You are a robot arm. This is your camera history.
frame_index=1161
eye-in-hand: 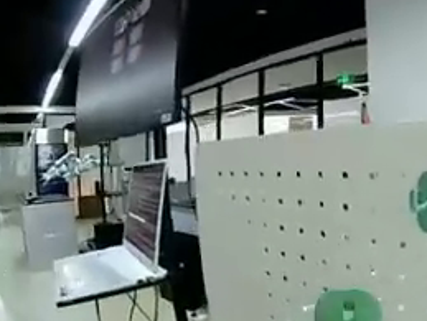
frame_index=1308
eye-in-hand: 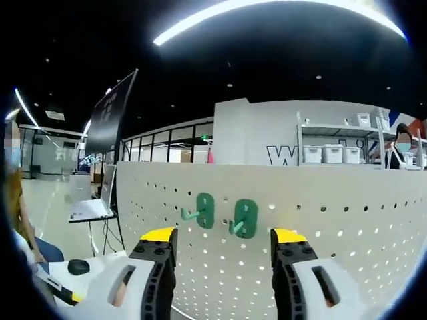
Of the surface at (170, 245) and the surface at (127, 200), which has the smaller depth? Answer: The surface at (170, 245)
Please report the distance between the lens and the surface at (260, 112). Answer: 2666mm
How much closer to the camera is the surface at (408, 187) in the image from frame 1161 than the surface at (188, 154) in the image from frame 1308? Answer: 3784mm
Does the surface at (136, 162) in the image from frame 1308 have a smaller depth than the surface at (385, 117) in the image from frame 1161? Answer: Yes
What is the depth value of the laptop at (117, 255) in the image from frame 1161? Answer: 920mm
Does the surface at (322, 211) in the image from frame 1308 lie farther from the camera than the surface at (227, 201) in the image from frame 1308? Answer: No
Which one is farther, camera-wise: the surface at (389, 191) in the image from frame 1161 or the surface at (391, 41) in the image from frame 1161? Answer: The surface at (391, 41) in the image from frame 1161
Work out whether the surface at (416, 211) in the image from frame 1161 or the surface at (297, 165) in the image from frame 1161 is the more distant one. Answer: The surface at (297, 165) in the image from frame 1161
